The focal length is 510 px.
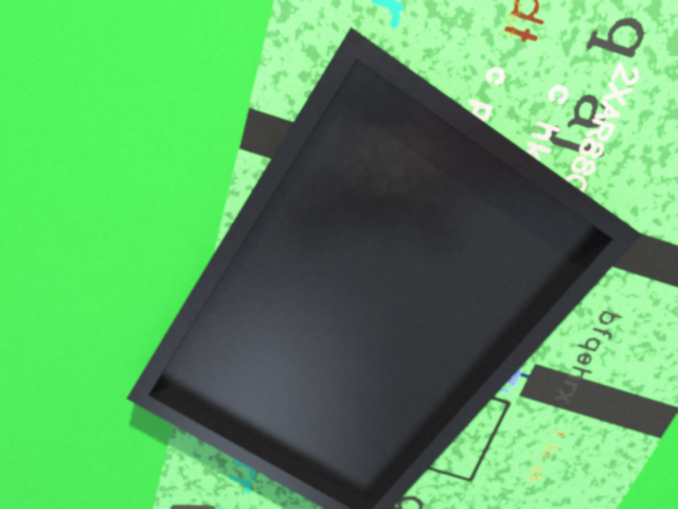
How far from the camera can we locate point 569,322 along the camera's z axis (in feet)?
0.712

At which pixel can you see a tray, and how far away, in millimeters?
(375, 287), 213 millimeters

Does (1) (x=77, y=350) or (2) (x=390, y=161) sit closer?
(2) (x=390, y=161)

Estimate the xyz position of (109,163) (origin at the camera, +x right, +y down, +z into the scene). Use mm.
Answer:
(-92, -36, 206)

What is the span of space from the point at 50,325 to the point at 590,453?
25.4cm

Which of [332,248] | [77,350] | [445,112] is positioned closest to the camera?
[445,112]

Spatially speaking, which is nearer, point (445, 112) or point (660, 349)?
point (445, 112)

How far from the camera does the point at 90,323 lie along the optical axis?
0.231 metres

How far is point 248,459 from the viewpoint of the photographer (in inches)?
9.23

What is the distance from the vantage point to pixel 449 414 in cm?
22.6

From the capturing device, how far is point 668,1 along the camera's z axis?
0.578ft

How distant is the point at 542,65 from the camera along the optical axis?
0.185 meters

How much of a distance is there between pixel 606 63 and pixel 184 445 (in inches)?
9.56

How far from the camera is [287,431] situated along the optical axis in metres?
0.239

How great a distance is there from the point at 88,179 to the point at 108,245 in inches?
1.11

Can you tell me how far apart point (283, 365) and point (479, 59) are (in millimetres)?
147

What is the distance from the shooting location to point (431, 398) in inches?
9.02

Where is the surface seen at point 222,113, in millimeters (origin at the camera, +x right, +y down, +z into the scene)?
(-45, -54, 197)
